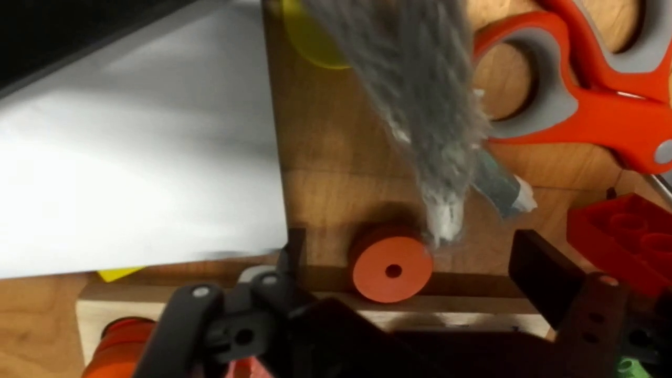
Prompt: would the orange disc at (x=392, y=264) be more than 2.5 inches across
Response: No

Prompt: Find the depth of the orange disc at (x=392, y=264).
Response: About 17 centimeters

